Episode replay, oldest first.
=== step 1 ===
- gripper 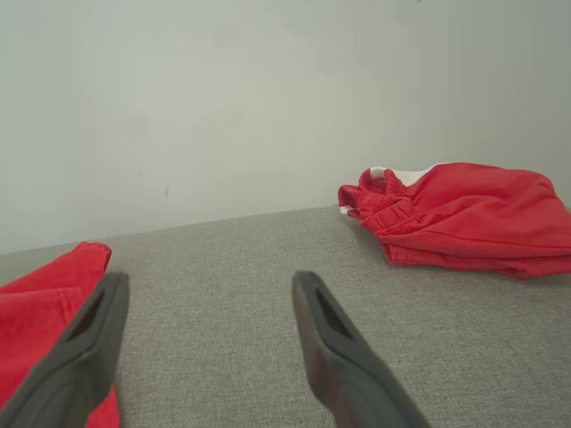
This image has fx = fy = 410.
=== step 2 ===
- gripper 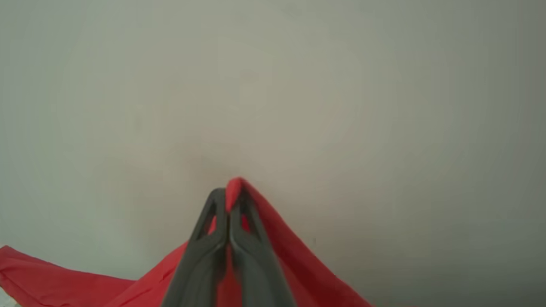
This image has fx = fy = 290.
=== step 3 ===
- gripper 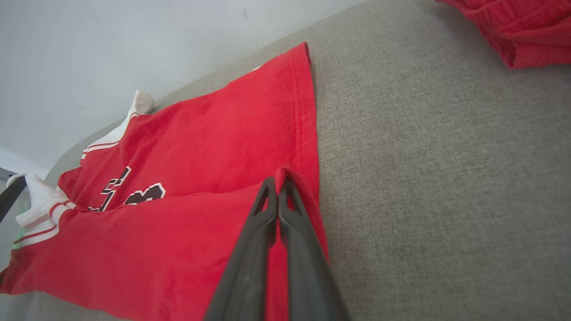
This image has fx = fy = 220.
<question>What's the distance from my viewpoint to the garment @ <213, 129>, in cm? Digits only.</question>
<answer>21.4</answer>
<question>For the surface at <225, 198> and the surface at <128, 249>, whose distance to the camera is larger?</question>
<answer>surface at <128, 249></answer>
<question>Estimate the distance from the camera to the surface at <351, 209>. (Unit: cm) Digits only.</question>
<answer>13.2</answer>
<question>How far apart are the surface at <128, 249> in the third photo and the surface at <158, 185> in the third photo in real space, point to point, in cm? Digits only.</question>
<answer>6.0</answer>
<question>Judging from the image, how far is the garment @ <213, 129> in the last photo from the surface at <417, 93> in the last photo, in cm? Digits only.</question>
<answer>17.4</answer>
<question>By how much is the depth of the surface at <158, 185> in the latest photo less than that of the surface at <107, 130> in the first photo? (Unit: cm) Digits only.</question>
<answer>37.1</answer>
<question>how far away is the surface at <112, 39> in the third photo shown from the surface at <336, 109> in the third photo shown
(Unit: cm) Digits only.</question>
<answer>50.1</answer>
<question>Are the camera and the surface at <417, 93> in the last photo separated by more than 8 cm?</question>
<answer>yes</answer>
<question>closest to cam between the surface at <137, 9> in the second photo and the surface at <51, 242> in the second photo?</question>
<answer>surface at <137, 9> in the second photo</answer>
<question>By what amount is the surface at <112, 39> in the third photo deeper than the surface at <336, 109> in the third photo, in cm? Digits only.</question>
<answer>24.4</answer>
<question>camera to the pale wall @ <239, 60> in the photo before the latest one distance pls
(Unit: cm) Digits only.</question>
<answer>31.8</answer>
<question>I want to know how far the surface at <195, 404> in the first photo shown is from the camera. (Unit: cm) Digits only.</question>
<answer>21.9</answer>
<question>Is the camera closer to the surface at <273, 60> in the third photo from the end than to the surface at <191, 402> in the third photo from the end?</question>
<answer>no</answer>
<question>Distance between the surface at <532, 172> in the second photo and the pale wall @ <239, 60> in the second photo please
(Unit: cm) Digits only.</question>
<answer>31.6</answer>
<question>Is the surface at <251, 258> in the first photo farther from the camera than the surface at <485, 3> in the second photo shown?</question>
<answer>yes</answer>
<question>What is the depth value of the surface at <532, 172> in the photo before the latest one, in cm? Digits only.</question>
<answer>31.1</answer>
